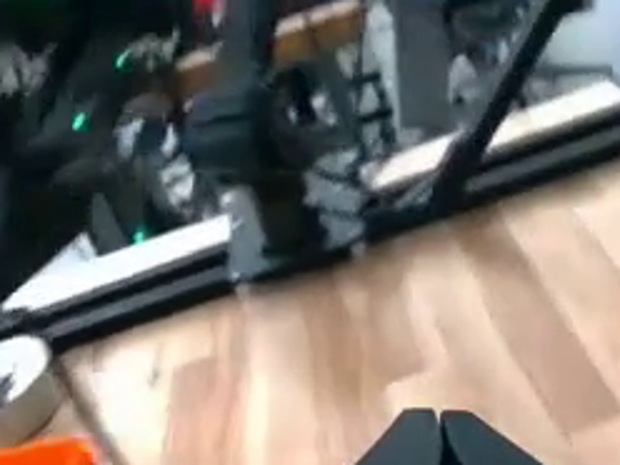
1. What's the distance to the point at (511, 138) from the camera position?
79.0 centimeters
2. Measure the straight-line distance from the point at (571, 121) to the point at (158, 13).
43.7 centimeters
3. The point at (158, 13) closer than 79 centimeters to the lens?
yes
